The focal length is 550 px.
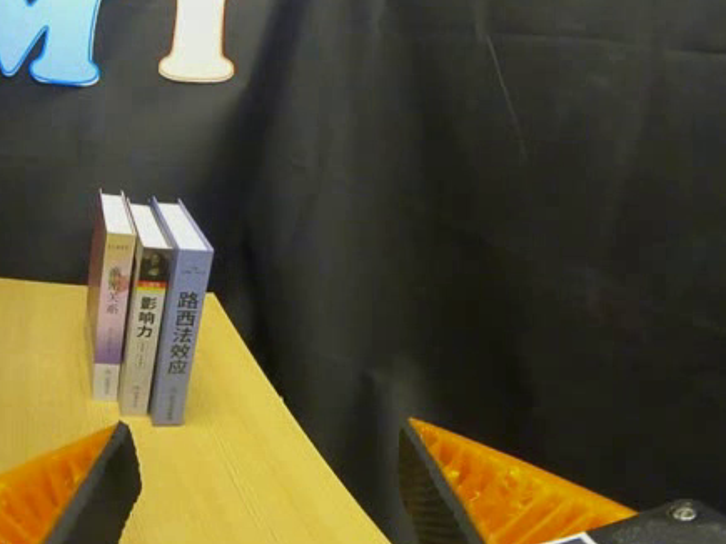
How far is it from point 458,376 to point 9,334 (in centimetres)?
71.8

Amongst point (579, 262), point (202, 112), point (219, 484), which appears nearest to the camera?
point (219, 484)

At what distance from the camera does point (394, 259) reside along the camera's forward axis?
1.040 metres

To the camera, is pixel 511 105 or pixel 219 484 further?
pixel 511 105

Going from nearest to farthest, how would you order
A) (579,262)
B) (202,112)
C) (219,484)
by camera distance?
(219,484) < (579,262) < (202,112)

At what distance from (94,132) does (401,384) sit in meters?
0.833

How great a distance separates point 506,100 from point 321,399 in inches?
29.55

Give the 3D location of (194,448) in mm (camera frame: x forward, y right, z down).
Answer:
(573, -185, 239)

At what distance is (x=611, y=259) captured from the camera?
0.714 metres

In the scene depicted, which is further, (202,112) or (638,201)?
(202,112)

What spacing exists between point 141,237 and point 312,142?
2.425 feet

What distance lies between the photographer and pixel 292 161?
116.8cm

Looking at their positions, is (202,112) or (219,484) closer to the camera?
(219,484)

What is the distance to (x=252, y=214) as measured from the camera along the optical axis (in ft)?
3.977

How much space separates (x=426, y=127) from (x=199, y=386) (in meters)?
0.668

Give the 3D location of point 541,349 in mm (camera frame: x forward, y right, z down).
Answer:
(801, 281, 143)

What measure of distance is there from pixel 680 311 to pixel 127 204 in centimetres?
72.3

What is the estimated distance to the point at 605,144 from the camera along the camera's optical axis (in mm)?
714

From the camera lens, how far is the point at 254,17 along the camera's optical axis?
3.661 ft

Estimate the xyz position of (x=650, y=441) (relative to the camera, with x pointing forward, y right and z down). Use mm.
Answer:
(656, 417, 286)

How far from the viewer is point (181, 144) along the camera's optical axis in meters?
1.074

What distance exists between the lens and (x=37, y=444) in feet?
1.535

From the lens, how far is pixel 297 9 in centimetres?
116.7
